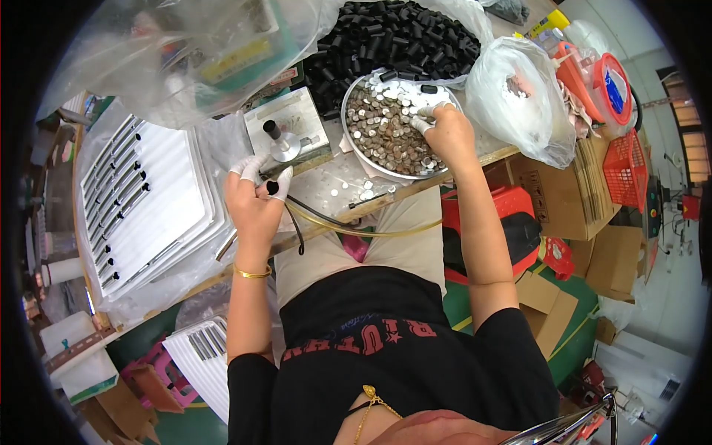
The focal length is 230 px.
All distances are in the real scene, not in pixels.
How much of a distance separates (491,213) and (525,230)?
411 mm

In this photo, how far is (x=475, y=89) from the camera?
33.6 centimetres

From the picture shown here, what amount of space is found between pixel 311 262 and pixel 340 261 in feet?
0.21

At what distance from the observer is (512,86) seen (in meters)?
0.40

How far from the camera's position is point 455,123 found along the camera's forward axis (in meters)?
0.28

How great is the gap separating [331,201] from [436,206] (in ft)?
0.87

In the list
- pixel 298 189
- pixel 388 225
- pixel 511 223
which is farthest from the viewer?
pixel 511 223

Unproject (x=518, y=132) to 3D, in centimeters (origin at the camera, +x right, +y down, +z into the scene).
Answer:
(29.5, -19.6, 34.2)

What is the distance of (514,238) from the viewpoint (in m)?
0.57

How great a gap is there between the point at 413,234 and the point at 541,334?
1.11m

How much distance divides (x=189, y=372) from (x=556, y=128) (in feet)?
4.15

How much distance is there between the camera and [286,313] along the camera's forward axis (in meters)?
0.42

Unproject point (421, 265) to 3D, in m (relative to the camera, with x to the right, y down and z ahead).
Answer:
(0.118, 0.069, 0.485)

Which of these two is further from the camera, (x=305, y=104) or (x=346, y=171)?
(x=346, y=171)

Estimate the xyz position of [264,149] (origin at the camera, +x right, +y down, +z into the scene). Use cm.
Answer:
(-16.7, -13.6, 32.9)

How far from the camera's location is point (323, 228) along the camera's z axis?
37.3cm

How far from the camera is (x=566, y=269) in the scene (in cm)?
108.3

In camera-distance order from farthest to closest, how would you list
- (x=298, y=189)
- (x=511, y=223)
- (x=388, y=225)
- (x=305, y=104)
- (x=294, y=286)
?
(x=511, y=223)
(x=388, y=225)
(x=294, y=286)
(x=298, y=189)
(x=305, y=104)

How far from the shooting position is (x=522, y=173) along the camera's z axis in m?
0.71

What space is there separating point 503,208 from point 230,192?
0.70 m

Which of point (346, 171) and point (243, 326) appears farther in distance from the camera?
point (346, 171)

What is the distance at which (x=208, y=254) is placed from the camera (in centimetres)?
34.3
